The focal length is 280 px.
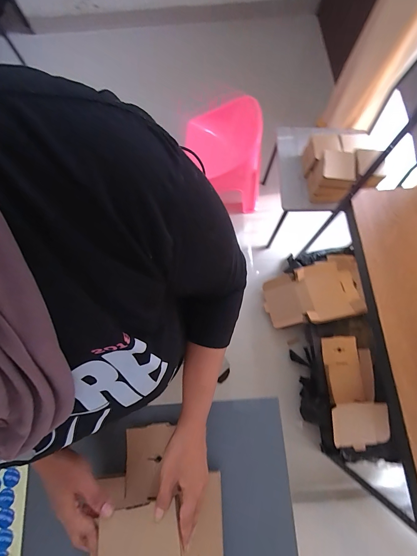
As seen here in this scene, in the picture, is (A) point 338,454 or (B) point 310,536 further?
(A) point 338,454

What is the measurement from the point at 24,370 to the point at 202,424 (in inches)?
10.23

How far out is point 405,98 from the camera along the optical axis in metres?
0.995

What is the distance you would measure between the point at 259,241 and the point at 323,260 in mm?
349

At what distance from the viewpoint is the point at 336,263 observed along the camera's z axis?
4.237 feet

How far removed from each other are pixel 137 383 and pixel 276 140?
47.29 inches

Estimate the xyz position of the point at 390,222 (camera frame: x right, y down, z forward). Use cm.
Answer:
(51.5, -15.6, 80.0)

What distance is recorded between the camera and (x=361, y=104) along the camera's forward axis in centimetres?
121.0

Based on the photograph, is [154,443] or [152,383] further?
[154,443]

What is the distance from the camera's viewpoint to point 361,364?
3.880 feet

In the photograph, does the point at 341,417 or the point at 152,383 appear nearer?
the point at 152,383

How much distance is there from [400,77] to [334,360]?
3.531 feet

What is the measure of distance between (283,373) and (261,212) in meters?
0.823

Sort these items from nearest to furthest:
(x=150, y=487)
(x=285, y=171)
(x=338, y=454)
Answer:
(x=150, y=487) → (x=338, y=454) → (x=285, y=171)

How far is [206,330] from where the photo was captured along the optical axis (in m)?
0.403

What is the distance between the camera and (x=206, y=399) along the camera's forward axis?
38.5 cm

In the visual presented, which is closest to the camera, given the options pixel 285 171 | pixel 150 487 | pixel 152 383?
pixel 152 383

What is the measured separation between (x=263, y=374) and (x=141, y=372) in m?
1.151

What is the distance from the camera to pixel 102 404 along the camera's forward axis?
0.270 meters

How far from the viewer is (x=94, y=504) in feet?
1.226

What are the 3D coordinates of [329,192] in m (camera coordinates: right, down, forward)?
(0.445, -0.313, 1.037)

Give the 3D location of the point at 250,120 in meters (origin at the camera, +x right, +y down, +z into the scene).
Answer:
(0.176, -0.664, 1.190)

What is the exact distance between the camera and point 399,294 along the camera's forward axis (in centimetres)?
76.5
